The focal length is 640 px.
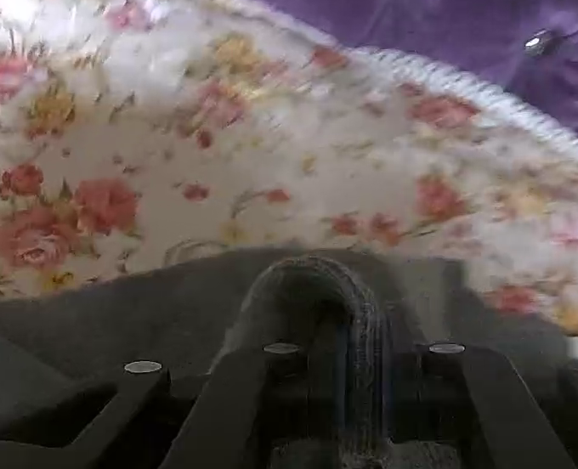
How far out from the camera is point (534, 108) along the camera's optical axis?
36.3 cm

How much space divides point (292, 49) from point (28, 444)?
10.48 inches

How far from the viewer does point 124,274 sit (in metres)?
0.20

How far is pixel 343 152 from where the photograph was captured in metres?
0.27

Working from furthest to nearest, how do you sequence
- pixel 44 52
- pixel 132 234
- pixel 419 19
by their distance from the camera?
pixel 419 19, pixel 44 52, pixel 132 234

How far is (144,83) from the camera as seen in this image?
24.9cm

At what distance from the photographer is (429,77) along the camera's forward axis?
355 millimetres

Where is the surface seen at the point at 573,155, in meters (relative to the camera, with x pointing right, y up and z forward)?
(0.169, 0.045, 0.349)

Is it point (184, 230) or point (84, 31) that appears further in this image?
point (84, 31)

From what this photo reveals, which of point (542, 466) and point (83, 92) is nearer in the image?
point (542, 466)

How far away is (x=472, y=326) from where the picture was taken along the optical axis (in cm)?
23.1

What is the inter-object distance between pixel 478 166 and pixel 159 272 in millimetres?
172

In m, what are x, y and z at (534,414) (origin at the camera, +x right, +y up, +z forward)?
(0.032, -0.025, 0.079)

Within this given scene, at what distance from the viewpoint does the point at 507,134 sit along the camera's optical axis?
13.32 inches

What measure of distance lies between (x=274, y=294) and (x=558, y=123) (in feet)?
0.94

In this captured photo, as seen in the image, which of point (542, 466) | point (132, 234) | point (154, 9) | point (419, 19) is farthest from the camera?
point (419, 19)

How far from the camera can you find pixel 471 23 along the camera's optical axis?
0.35 metres

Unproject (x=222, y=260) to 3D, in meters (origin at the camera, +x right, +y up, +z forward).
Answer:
(-0.022, -0.009, 0.207)

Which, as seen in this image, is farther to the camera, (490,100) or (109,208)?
(490,100)

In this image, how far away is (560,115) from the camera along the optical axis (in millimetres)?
362

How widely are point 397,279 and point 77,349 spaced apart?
0.386ft

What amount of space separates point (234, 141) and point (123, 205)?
0.190 feet

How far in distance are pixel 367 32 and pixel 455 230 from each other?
0.15 m
